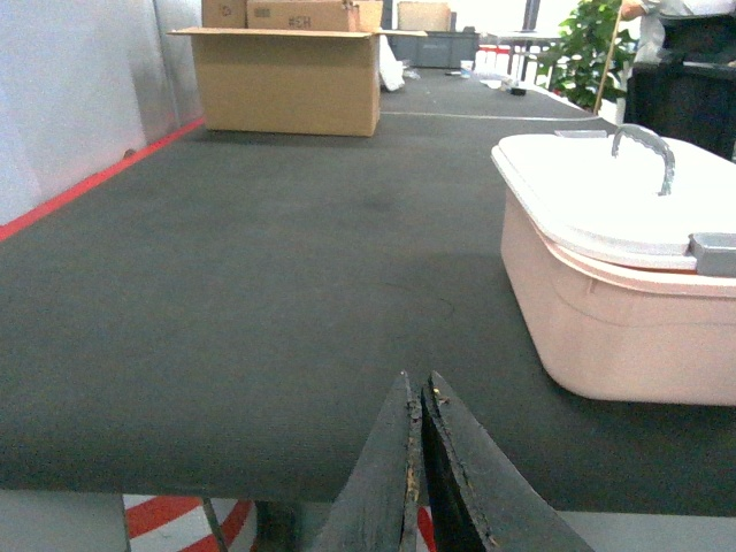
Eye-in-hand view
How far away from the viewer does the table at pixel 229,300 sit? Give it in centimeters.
53.8 cm
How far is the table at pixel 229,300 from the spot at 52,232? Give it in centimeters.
36.3 cm
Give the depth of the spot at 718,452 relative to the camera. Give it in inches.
14.5 in
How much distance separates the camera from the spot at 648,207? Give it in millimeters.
362 mm
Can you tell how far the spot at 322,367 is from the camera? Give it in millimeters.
443 mm
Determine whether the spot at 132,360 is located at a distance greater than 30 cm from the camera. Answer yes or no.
Yes
